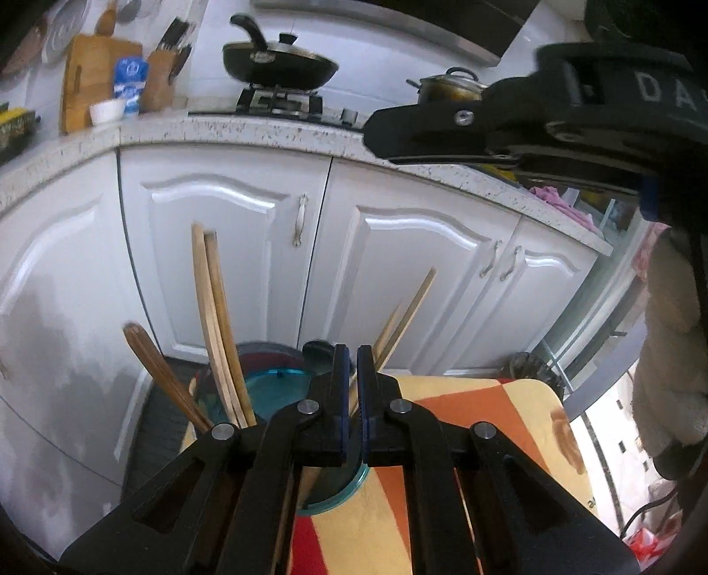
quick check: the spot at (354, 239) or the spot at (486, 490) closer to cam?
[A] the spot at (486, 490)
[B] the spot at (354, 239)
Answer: A
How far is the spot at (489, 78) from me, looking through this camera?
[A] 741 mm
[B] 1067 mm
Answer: A
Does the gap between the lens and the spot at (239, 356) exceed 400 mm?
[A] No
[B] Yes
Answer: A
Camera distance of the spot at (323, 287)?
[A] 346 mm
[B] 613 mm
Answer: B
